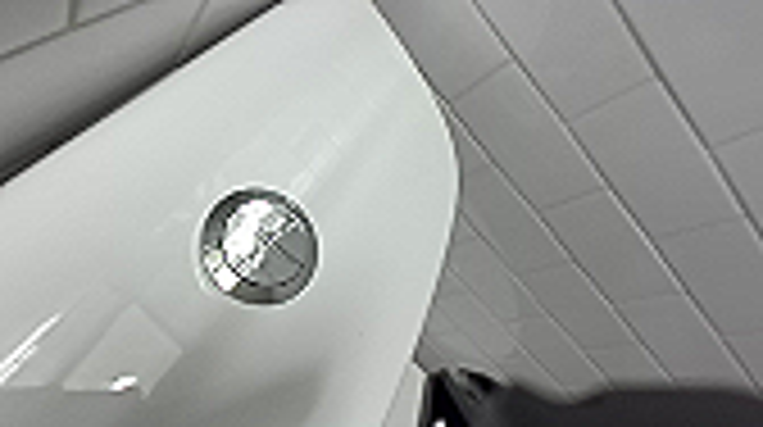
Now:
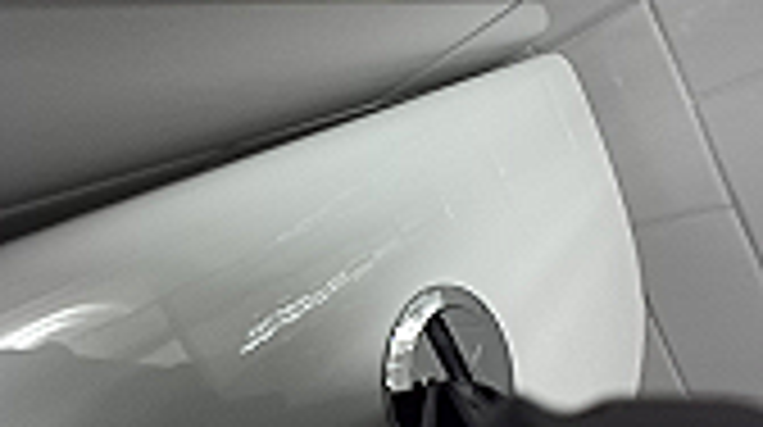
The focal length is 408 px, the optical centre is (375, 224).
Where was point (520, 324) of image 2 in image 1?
[318, 205]
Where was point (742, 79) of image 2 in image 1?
out of view
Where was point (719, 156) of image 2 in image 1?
[491, 23]
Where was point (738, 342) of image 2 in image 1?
[550, 167]
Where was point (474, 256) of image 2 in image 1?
[265, 168]
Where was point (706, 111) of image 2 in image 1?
out of view
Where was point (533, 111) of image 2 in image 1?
[311, 34]
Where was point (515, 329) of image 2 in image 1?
[314, 209]
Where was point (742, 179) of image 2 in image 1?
[511, 37]
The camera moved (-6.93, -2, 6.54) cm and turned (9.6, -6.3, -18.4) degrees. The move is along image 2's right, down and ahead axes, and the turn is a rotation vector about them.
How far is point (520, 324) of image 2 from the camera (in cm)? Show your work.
In image 1: (318, 205)
Lens distortion: small
Corrected for the turn = (318, 205) rotated by (-9.6, 6.3, 18.4) degrees = (360, 263)
Shift in x = 360 - 520 = -160 px
Pixels from centre = 360 - 375 = -15 px
Depth = (focal length · move right - pixels from centre · move ahead) / shift = (408 · (-6.93) - (-15) · 6.54) / (-160) = (-2827.44 - (-98.1)) / (-160) = -2729.34 / (-160) = 17.1 cm
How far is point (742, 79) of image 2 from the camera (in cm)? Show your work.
In image 1: out of view, so can't triangulate
Estimated depth ≈ 27.1 cm
